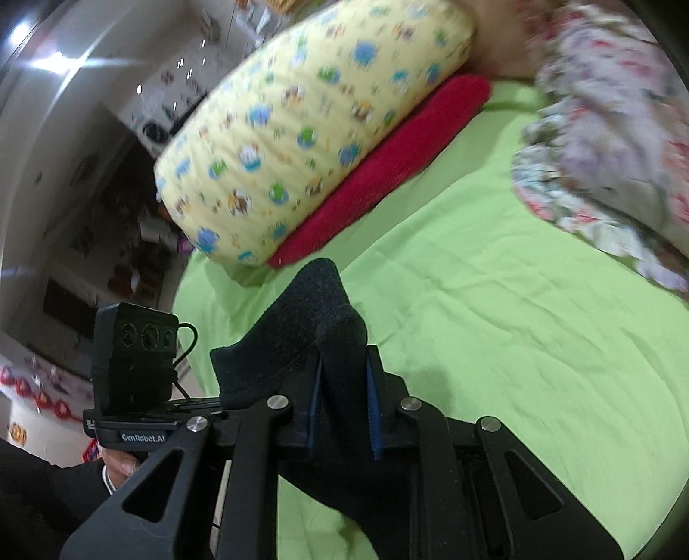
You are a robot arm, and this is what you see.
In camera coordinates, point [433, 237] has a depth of 27.9 cm.
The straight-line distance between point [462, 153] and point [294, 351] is 32.1 cm.
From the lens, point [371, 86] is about 25.1 cm away.
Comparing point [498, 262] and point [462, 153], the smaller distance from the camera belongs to point [498, 262].
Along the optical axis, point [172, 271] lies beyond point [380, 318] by 321.5 cm.
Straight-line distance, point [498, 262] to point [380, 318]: 13.6 cm.
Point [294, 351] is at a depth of 15.2 cm.
